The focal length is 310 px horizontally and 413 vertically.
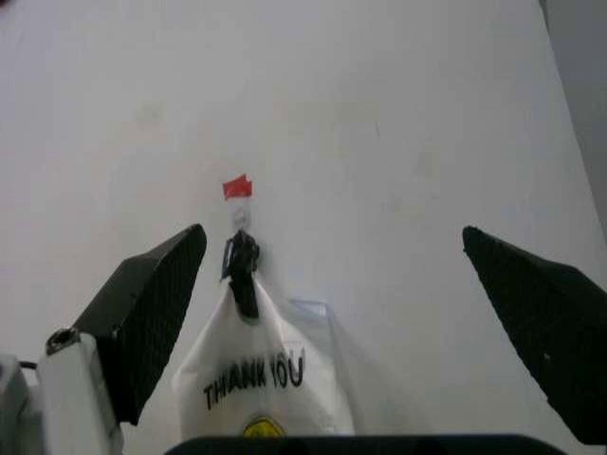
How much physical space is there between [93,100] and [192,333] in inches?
19.06

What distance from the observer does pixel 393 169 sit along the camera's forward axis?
0.473 meters

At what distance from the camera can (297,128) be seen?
1.750 feet

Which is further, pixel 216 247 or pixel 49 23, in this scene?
pixel 49 23

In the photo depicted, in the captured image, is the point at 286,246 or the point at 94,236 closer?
the point at 286,246

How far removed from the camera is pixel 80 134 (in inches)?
28.31

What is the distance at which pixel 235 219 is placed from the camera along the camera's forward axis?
1.849 feet

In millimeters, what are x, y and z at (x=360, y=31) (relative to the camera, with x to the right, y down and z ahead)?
(101, -245, 506)

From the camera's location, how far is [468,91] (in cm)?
44.2

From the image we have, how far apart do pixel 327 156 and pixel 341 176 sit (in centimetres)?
3.6

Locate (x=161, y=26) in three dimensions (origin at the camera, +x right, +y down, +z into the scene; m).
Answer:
(-0.298, -0.331, 0.664)

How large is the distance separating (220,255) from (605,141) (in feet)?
1.888

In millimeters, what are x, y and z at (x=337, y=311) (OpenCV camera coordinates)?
(59, 96, 486)

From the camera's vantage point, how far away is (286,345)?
1.477 ft

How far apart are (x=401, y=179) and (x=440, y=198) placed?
5.9cm

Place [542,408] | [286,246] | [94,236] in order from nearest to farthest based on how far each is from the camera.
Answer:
[542,408]
[286,246]
[94,236]

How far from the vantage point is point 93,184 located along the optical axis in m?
0.693

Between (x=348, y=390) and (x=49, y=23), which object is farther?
(x=49, y=23)

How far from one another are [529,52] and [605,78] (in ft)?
0.287

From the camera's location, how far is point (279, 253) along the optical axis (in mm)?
529

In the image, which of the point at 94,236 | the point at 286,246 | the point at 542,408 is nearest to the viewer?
the point at 542,408

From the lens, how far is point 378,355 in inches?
18.10

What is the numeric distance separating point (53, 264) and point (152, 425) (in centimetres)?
38.8
